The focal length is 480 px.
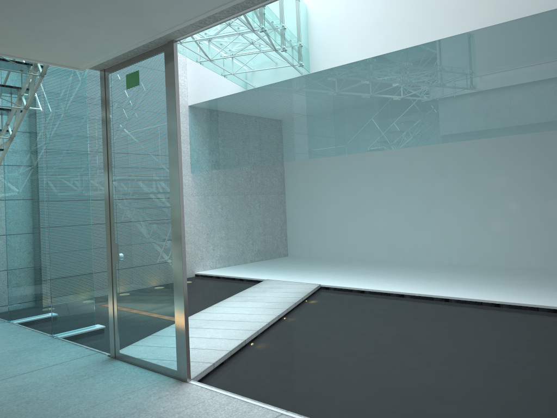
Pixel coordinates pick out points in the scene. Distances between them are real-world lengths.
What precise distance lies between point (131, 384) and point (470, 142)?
5873 millimetres

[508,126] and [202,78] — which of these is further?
[202,78]

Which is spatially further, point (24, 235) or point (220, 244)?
point (220, 244)

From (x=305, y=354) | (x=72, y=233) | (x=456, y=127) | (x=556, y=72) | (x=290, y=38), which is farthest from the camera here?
(x=290, y=38)

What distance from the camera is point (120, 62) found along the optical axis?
329 centimetres

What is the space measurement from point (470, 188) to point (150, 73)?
17.8ft

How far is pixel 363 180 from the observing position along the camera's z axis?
324 inches

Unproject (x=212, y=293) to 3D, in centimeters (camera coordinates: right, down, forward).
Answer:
(-83, 127, 608)

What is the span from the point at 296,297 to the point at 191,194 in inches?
121

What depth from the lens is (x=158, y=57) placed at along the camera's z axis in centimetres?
301

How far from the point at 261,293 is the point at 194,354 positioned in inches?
87.4

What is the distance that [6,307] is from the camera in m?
4.70

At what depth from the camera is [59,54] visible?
295 centimetres

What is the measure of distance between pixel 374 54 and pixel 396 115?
0.77m

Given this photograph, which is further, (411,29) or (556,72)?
(411,29)

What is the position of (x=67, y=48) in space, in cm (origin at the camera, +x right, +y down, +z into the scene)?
(-125, -85, 285)

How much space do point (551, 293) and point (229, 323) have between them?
3266mm

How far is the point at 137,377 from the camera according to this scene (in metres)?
2.98

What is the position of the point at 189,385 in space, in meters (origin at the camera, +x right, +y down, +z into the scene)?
(-0.52, 1.12, 2.80)

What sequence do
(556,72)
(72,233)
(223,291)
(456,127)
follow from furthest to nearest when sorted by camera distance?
1. (223,291)
2. (456,127)
3. (556,72)
4. (72,233)

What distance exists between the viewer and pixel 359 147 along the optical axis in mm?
5619

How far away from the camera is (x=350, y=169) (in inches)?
331

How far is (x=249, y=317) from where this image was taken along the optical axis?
174 inches
